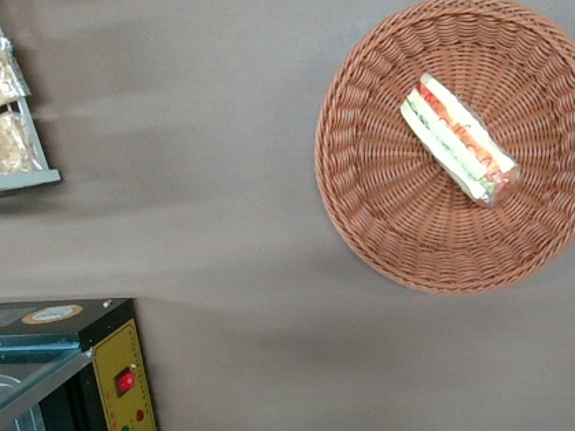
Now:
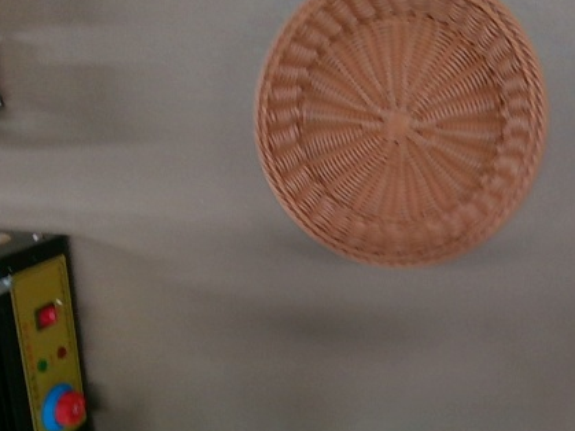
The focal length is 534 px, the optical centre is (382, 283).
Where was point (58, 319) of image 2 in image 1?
[134, 382]
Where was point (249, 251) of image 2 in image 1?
[314, 294]
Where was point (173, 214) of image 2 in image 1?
[236, 266]
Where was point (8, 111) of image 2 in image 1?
[68, 185]
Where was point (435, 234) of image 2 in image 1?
[504, 256]
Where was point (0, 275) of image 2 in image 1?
[83, 347]
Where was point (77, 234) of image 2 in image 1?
[142, 295]
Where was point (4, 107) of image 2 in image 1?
[63, 181]
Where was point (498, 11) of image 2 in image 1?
[550, 31]
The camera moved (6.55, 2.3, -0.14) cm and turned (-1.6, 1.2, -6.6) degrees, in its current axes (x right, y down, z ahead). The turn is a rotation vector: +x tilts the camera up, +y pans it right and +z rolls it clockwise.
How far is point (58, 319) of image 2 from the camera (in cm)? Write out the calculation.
Match in image 1: (134, 382)
Lens distortion: small
Without the rotation = (134, 382) rotated by (1.6, -1.2, 6.6) degrees = (112, 338)
Parallax in x = 112 - 58 = 54 px
Pixels from centre = 112 - 382 = -270 px
Depth = (focal length × move right - pixels from centre × move ahead) / parallax = (534 × 6.55 - (-270) × (-0.14)) / 54 = (3497.7 - 37.8) / 54 = 3459.9 / 54 = 64.1 cm
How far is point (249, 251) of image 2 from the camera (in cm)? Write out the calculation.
Match in image 1: (314, 294)
Lens distortion: small
Without the rotation = (314, 294) rotated by (1.6, -1.2, 6.6) degrees = (303, 271)
Parallax in x = 303 - 249 = 54 px
Pixels from centre = 303 - 382 = -79 px
Depth = (focal length × move right - pixels from centre × move ahead) / parallax = (534 × 6.55 - (-79) × (-0.14)) / 54 = (3497.7 - 11.06) / 54 = 3486.64 / 54 = 64.6 cm
